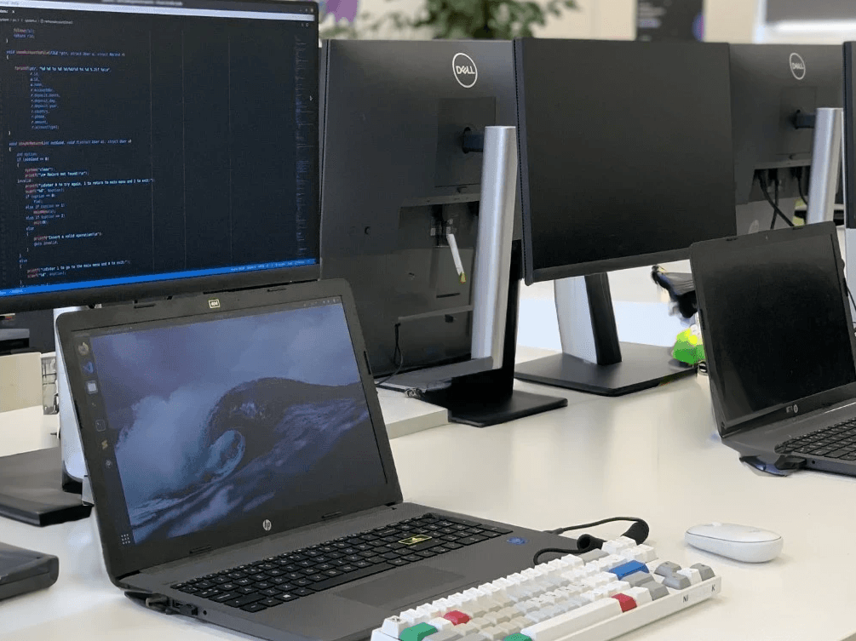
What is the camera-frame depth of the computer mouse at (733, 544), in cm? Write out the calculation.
Edges: (685, 532), (781, 551)
Actual size across the view ≈ 8.9 cm
Size in the image = √((781 − 685)² + (551 − 532)²) = 98 px
Focal length ≈ 1390 px
Distance from the camera = focal length × actual size / size in the image = 1390 × 8.9 / 98 = 126.2 cm
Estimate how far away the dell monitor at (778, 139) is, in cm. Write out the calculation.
Edges: (785, 44), (785, 226)
Actual size across the view ≈ 32.9 cm
Size in the image = 226 − 44 = 182 px
Distance from the camera = focal length × actual size / size in the image = 1390 × 32.9 / 182 = 251.3 cm
